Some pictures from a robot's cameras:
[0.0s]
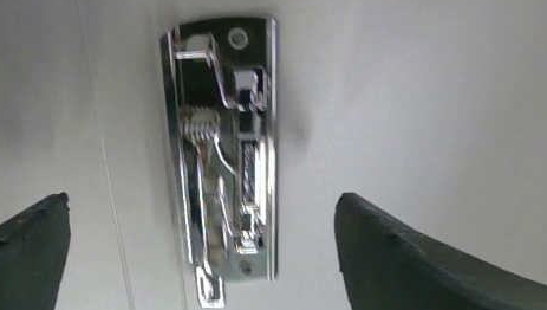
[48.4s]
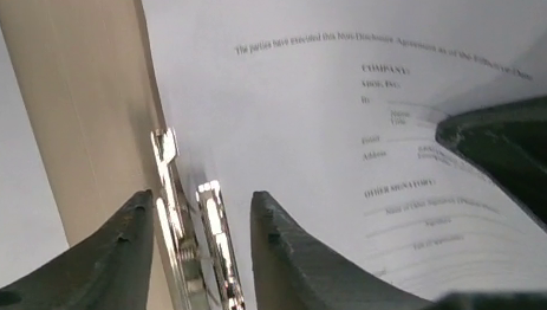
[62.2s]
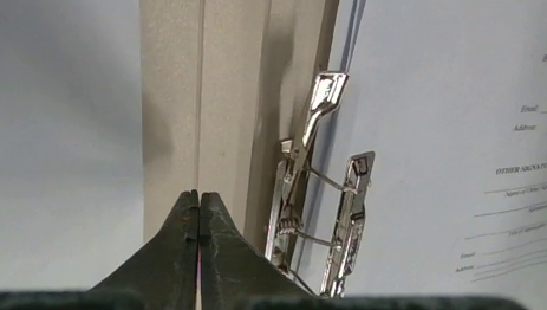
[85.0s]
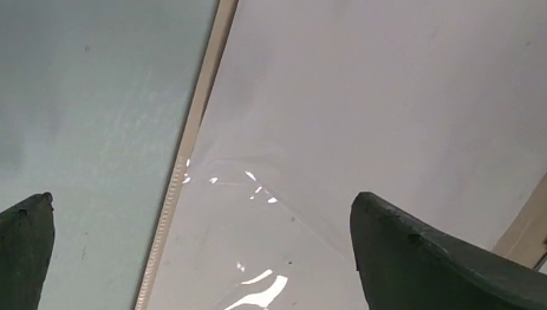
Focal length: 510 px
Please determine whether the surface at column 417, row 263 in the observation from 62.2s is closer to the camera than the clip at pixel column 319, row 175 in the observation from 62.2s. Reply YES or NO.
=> NO
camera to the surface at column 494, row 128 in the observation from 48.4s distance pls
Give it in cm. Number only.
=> 22.2
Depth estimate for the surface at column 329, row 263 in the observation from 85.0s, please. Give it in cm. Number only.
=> 25.4
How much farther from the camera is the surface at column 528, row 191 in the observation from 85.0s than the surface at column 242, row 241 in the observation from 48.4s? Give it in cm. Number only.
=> 5.1
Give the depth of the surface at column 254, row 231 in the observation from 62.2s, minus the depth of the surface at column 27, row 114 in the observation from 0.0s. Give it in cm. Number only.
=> 3.7
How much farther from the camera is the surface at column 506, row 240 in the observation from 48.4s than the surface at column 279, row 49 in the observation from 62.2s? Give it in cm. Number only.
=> 16.1
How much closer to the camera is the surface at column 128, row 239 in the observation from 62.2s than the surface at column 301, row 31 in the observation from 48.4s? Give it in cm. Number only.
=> 6.7
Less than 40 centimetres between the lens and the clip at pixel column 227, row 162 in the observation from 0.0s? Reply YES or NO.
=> YES
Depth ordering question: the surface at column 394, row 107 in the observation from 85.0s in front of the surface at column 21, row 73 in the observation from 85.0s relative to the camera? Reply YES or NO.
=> NO
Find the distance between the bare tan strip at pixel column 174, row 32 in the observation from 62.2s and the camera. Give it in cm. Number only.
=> 13.5
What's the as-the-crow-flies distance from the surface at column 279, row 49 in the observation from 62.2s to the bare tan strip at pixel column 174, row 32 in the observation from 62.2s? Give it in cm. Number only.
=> 3.2
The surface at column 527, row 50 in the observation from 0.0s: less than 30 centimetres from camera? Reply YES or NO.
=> YES
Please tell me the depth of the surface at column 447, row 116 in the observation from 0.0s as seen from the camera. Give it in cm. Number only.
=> 17.8
